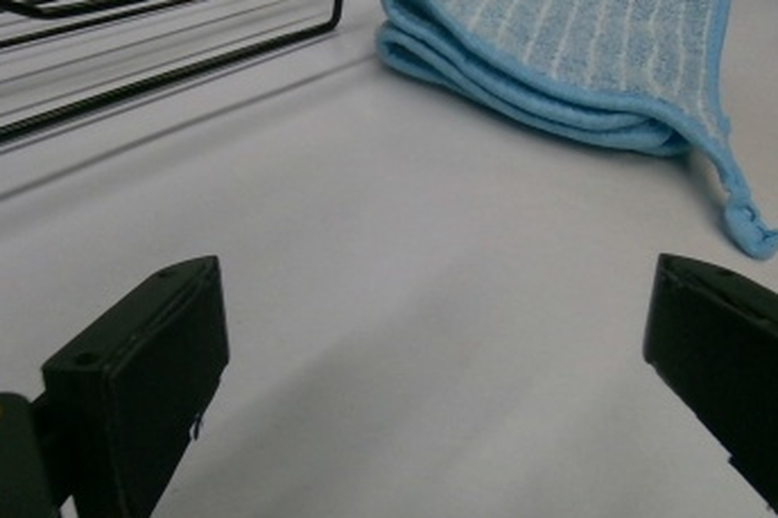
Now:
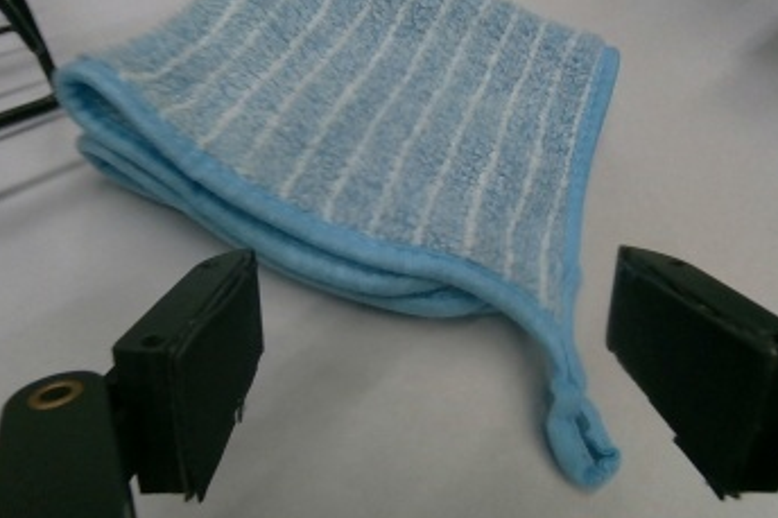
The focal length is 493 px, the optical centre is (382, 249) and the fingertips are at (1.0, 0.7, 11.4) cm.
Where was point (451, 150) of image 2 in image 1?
[624, 46]
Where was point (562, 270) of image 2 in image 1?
[715, 121]
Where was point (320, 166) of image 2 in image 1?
[541, 50]
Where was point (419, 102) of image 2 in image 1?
[592, 20]
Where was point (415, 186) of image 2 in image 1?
[608, 62]
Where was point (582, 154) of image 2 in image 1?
[712, 56]
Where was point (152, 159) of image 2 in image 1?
[440, 38]
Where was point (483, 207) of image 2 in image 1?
[655, 78]
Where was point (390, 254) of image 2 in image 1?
[604, 97]
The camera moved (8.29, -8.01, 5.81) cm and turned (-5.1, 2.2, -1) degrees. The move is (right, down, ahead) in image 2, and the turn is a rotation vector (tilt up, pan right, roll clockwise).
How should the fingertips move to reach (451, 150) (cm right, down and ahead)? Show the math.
Match in image 1: (624, 46)
Lens distortion: small
Without the rotation = (624, 46) rotated by (5.1, -2.2, 1) degrees = (614, 1)
Parallax in x = 614 - 451 = 163 px
Pixels from centre = 614 - 382 = 232 px
Depth = (focal length * move right - pixels from centre * move ahead) / parallax = (493 * 8.29 - 232 * 5.81) / 163 = (4086.97 - 1347.92) / 163 = 2739.05 / 163 = 16.8 cm
Right of the camera = (x - centre x) * depth / focal length = (451 - 382) * 16.8 / 493 = 2.4 cm
Down from the camera = (y - centre y) * depth / focal length = (150 - 249) * 16.8 / 493 = -3.4 cm
From the fingertips = (right, down, depth) - fingertips = (2.4, -3.4, 16.8) - (1.0, 0.7, 11.4) = (1.4, -4.1, 5.4) cm
Is that point where the fingertips would close? no
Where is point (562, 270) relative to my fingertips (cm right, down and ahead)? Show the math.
Match in image 1: (715, 121)
Lens distortion: small
Without the rotation = (715, 121) rotated by (5.1, -2.2, 1) degrees = (699, 83)
Parallax in y = 83 - 270 = -187 px
Pixels from centre = 83 - 249 = -166 px
Depth = (focal length * move down - pixels from centre * move ahead) / parallax = (493 * (-8.01) - (-166) * 5.81) / (-187) = (-3948.93 - (-964.46)) / (-187) = -2984.47 / (-187) = 16.0 cm
Right of the camera = (x - centre x) * depth / focal length = (562 - 382) * 16.0 / 493 = 5.8 cm
Down from the camera = (y - centre y) * depth / focal length = (270 - 249) * 16.0 / 493 = 0.7 cm
From the fingertips = (right, down, depth) - fingertips = (5.8, 0.7, 16.0) - (1.0, 0.7, 11.4) = (4.8, 0.0, 4.6) cm
Is that point where the fingertips would close? no
